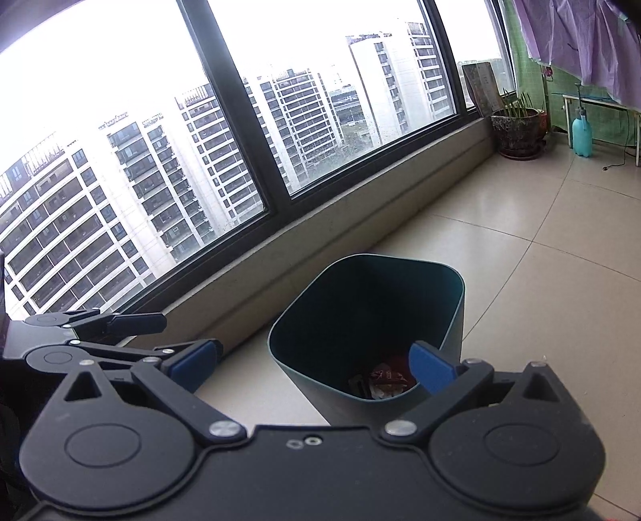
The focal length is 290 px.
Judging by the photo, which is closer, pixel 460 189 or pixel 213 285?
pixel 213 285

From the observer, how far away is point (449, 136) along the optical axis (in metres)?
1.091

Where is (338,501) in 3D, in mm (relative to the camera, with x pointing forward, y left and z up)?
(38, -4, -37)

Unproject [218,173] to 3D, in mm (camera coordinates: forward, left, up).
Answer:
(716, 253, 256)

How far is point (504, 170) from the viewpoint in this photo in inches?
45.89

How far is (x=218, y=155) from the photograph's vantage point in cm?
69.8

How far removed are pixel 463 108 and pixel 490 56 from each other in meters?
0.782

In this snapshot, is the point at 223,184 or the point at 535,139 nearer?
the point at 223,184

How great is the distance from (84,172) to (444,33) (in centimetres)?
153.9

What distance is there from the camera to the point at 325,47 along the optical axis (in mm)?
750

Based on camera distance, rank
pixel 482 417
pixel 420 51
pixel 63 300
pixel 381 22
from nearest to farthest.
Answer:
pixel 482 417 < pixel 63 300 < pixel 381 22 < pixel 420 51

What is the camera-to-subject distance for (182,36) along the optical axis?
51.8cm

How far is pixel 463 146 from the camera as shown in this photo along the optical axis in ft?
3.812

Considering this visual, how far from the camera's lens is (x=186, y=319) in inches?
26.65

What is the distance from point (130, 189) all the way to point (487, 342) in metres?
0.890

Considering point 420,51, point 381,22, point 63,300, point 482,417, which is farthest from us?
point 420,51

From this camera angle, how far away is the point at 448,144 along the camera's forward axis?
3.596 feet

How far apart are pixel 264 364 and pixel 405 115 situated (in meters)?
1.029

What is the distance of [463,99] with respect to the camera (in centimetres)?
118.3

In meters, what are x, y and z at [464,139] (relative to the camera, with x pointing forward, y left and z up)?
(1.162, -0.692, 0.617)

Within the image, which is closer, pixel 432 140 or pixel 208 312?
pixel 208 312

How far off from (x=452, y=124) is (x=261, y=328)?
1.202 meters

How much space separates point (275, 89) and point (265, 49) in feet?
0.428
